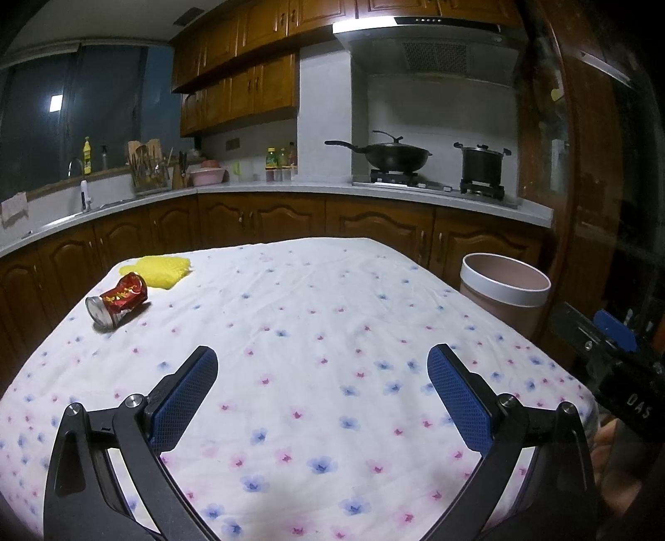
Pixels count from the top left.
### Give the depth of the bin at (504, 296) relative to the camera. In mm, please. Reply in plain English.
Measured from the camera, the bin at (504, 296) is 346 mm away.

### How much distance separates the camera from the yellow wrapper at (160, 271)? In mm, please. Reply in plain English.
The distance between the lens and the yellow wrapper at (160, 271) is 412 mm.

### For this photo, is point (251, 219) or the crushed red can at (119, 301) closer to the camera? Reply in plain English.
In the comparison between point (251, 219) and the crushed red can at (119, 301), the closer to the camera is the crushed red can at (119, 301).

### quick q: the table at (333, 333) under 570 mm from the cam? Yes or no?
yes

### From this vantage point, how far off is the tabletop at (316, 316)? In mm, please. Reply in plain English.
Measured from the camera, the tabletop at (316, 316) is 321 mm away.

